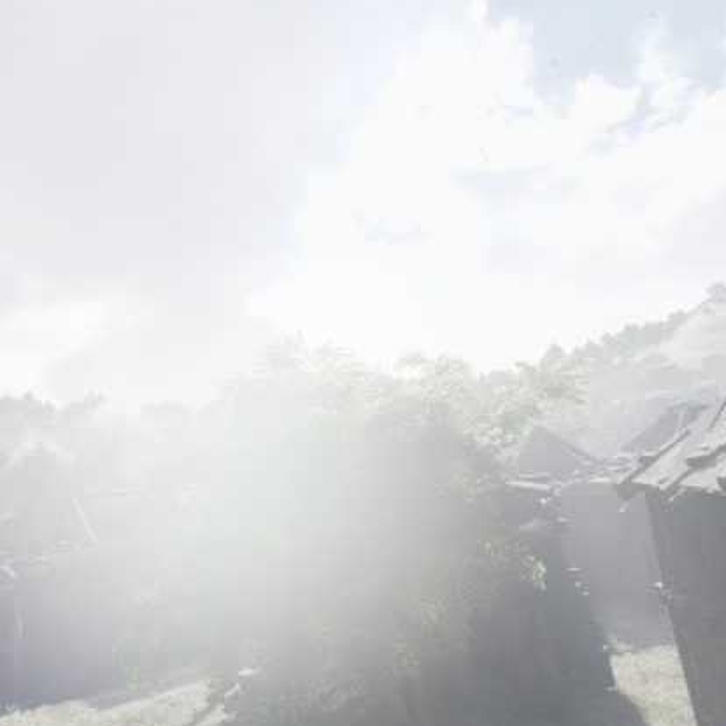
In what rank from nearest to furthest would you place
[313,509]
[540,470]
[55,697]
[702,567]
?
[313,509] < [702,567] < [55,697] < [540,470]

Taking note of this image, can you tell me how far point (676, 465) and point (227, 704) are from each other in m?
16.8

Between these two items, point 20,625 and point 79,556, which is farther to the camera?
point 79,556

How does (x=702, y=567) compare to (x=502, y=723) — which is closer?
(x=702, y=567)

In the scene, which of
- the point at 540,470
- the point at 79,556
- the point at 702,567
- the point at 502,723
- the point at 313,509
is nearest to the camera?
the point at 313,509

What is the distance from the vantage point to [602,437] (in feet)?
268

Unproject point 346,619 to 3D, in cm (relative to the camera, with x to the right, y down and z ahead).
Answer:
(-39, 507, 1105)

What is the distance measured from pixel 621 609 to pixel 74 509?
2920 centimetres

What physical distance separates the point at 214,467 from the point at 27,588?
487 inches

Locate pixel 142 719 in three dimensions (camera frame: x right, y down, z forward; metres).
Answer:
(-7.96, 12.82, 19.43)

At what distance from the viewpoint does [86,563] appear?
2780 cm

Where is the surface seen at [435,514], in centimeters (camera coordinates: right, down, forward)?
(158, 352, 1315)

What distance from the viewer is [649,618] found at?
26.4 metres

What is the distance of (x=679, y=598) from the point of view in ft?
47.7

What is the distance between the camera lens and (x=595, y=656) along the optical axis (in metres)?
19.7

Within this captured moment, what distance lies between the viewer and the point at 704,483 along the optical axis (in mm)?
11978

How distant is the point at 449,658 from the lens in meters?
19.3

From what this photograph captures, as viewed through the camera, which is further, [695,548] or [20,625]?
[20,625]

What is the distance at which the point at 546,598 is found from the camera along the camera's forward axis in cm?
2069

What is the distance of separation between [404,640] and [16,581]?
2025 cm

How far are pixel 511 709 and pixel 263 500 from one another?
12.7 m

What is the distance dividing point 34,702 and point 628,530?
2818cm

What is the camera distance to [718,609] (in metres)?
13.0
